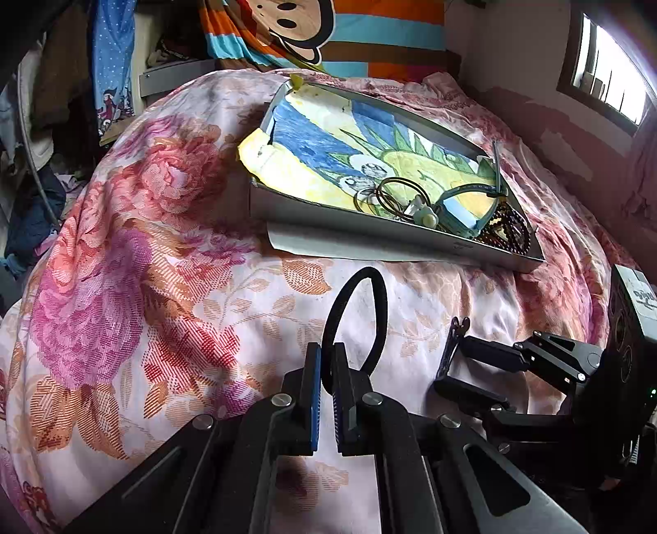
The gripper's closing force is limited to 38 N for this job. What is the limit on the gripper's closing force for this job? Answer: 38 N
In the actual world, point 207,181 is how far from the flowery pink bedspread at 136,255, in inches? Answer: Approx. 4.4 inches
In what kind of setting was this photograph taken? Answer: It appears to be a bedroom, with the gripper positioned over a bed.
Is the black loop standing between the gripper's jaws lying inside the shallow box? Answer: No, it is outside the box.
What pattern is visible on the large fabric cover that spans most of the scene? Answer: Large flowers and leaves
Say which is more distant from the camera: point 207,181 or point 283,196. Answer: Point 207,181
